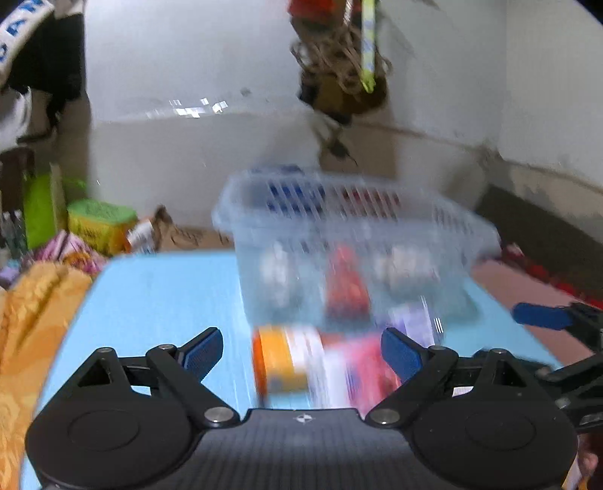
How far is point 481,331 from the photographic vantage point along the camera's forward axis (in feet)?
0.994

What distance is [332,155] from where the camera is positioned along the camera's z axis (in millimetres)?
973

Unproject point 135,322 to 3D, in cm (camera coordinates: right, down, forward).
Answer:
(-17.5, 6.0, 25.8)

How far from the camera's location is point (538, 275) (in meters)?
0.744

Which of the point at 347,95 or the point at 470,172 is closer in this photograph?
the point at 347,95

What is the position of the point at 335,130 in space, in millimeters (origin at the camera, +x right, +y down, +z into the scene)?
(126, -491, 929)

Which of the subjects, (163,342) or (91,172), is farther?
(91,172)

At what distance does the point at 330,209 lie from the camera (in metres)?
0.378

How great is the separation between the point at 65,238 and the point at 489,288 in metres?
1.408

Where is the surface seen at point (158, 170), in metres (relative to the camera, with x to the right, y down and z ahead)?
(-0.523, -0.354, 0.893)

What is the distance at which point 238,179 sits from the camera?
0.312 m

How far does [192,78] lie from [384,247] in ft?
3.130

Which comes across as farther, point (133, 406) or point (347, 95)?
point (347, 95)

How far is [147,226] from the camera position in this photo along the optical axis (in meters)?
0.920

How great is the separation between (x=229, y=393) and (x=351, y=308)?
0.439ft

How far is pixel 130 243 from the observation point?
0.869 metres

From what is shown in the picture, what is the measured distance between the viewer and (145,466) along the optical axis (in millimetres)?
38

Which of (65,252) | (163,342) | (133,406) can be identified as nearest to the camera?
(133,406)

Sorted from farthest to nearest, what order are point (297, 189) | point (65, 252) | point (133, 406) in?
1. point (65, 252)
2. point (297, 189)
3. point (133, 406)

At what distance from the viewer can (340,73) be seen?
0.638 m

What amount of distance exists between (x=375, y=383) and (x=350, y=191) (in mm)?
267

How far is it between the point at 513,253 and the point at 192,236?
4.139 ft

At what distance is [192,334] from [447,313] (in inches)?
12.20
